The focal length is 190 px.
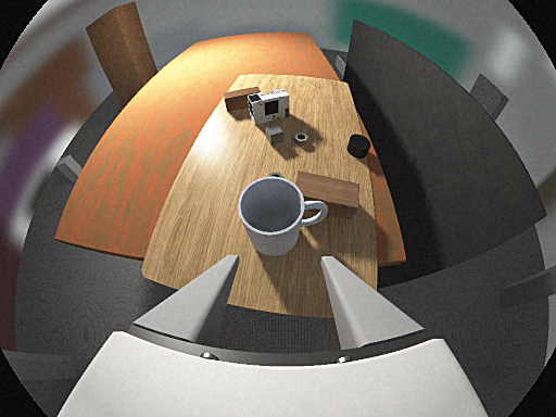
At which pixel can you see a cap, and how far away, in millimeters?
[358, 146], 350 millimeters

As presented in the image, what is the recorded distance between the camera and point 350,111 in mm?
454

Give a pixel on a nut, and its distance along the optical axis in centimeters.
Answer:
(301, 137), 39.1 centimeters

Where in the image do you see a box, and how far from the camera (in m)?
(268, 105), 0.387 m

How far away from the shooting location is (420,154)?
0.60 meters

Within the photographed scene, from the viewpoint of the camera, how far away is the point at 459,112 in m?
0.35

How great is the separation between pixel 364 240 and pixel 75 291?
2.30m

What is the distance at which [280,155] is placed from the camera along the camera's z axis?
37.3 centimetres

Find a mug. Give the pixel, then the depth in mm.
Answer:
[275, 214], 307 mm

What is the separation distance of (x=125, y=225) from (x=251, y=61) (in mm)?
780

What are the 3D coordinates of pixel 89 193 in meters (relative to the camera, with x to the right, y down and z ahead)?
(-0.518, -0.040, 0.350)

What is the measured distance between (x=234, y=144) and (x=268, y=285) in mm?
289

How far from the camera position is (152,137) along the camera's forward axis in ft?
1.41

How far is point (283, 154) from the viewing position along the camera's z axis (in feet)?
1.23

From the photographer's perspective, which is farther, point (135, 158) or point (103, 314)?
point (103, 314)

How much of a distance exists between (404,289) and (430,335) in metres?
0.45

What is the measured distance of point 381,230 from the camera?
29.5cm

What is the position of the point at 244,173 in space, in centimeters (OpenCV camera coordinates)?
(-6.2, -6.6, 35.3)

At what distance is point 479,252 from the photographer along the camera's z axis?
31.5 centimetres

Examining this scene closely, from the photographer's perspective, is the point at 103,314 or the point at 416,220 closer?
the point at 416,220

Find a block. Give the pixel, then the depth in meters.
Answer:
(330, 193), 0.281 meters

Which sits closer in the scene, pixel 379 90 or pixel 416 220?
pixel 416 220

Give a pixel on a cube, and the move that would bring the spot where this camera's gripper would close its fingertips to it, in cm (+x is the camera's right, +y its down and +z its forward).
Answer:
(274, 135), offset (-0.9, -17.4, 25.9)
